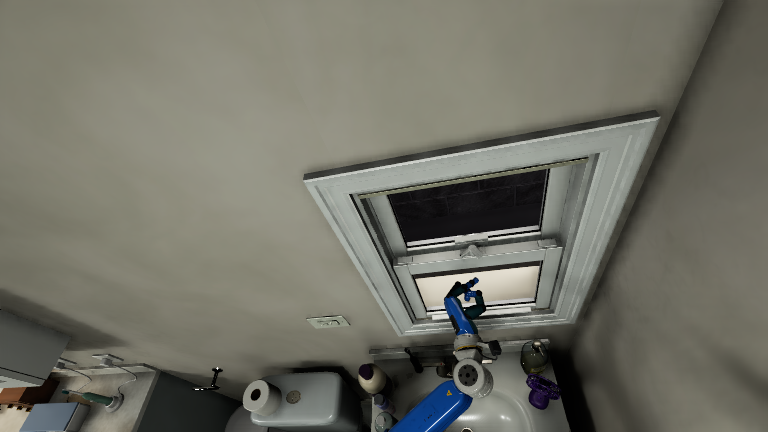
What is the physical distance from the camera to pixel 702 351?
52.7 centimetres

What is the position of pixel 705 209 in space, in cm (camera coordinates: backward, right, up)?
(-47.6, 43.9, 0.9)

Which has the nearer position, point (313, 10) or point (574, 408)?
point (313, 10)

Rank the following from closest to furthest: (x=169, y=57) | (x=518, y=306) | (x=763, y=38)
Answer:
1. (x=763, y=38)
2. (x=169, y=57)
3. (x=518, y=306)

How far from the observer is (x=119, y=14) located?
421 millimetres

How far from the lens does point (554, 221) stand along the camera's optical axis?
2.585 feet

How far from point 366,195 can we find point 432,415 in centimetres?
47.6

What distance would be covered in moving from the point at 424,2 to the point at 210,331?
4.088ft

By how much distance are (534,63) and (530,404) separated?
3.686 ft

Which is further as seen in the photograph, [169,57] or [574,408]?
[574,408]

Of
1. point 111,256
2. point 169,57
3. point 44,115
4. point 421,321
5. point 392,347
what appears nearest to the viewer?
point 169,57

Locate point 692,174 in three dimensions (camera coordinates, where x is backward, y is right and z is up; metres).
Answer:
(-0.491, 0.435, 0.059)

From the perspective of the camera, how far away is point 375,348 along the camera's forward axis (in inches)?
52.59

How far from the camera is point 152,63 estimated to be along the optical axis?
46.8cm

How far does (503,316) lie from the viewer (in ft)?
3.533

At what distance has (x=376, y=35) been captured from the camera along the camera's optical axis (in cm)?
43.4

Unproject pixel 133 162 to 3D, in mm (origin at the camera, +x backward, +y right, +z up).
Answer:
(-609, -438, 94)

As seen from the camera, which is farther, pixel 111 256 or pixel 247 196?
pixel 111 256

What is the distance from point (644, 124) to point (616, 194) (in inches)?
6.23

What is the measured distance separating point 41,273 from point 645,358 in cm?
146.9

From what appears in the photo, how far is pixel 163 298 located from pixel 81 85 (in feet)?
2.368

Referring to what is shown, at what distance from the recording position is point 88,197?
2.244 feet

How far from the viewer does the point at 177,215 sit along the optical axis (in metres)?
0.723
